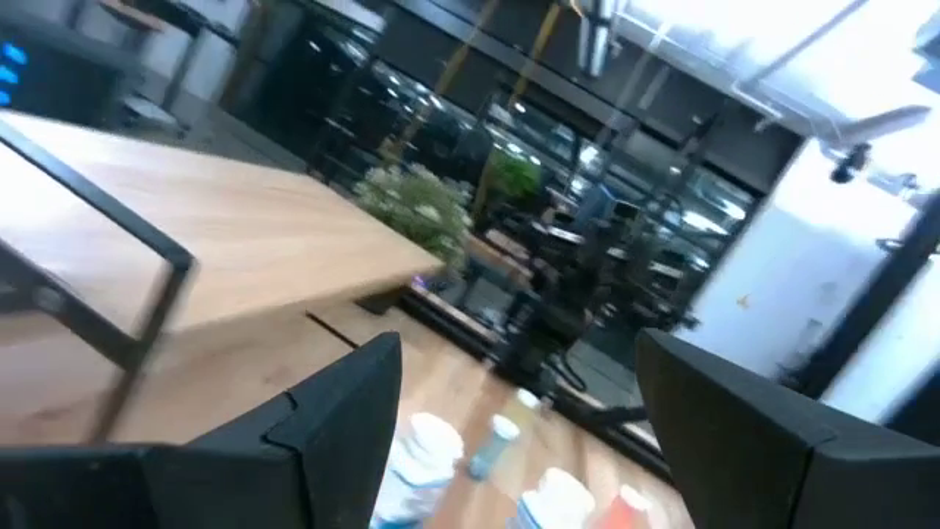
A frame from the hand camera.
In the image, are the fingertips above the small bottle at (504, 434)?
yes
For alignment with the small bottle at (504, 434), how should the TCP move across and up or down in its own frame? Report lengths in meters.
right 0.017 m, down 0.246 m
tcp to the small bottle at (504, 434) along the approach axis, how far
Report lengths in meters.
0.275 m
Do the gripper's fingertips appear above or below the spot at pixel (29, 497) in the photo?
above
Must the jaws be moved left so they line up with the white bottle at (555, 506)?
no
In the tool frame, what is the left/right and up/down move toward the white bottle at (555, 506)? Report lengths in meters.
right 0.050 m, down 0.233 m
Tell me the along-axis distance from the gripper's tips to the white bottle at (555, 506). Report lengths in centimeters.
17.7 cm
